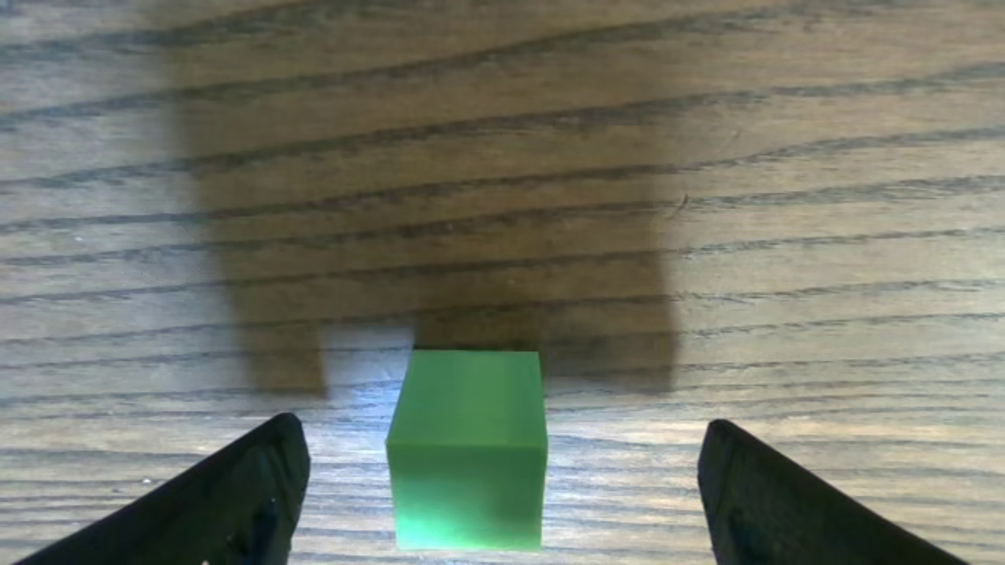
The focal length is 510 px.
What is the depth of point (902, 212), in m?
0.094
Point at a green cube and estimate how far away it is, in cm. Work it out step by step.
Pixel: (468, 448)
Opposite edges: (386, 448), (547, 450)
Apparent span = sqrt((547 - 386)**2 + (450 - 448)**2) = 161 px
Physical span ~ 2.6 cm
Distance = focal length * physical span / apparent span = 510 * 2.6 / 161 = 8.2 cm
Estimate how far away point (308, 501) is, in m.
0.126
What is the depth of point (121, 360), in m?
0.108
